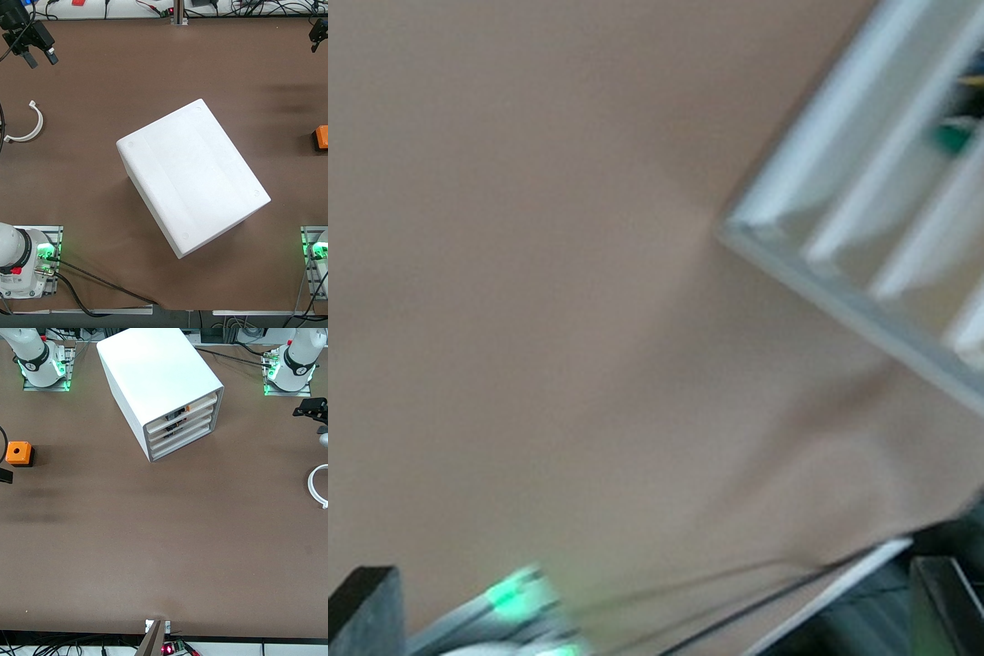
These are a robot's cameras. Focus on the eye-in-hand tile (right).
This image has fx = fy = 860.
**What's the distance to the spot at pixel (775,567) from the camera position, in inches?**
~31.9 inches

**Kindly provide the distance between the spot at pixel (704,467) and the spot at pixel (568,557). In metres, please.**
~0.125 metres

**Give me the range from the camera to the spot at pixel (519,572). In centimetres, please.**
~66.8 centimetres

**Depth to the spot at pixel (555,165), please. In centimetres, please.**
~52.9 centimetres

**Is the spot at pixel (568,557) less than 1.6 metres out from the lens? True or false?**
true

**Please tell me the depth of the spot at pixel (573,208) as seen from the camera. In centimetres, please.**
~54.8 centimetres

